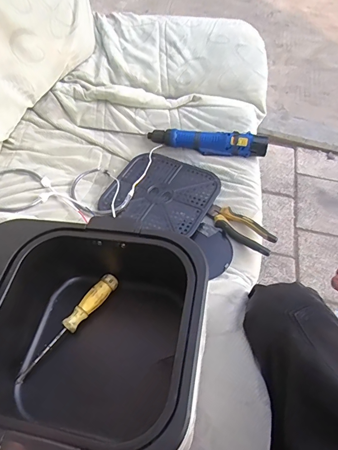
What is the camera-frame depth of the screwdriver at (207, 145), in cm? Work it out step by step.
Edge pixels: (148, 139), (268, 145)
True size across the view ≈ 27.5 cm
Size in the image = √((268 − 148)² + (145 − 139)²) = 120 px
Focal length ≈ 360 px
Distance = focal length × true size ÷ size in the image = 360 × 27.5 ÷ 120 = 82.5 cm
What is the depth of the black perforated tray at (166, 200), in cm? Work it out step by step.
Edge pixels: (112, 183), (206, 215)
True size across the view ≈ 21.2 cm
Size in the image = √((206 − 112)² + (215 − 183)²) = 99 px
Distance = focal length × true size ÷ size in the image = 360 × 21.2 ÷ 99 = 77.1 cm
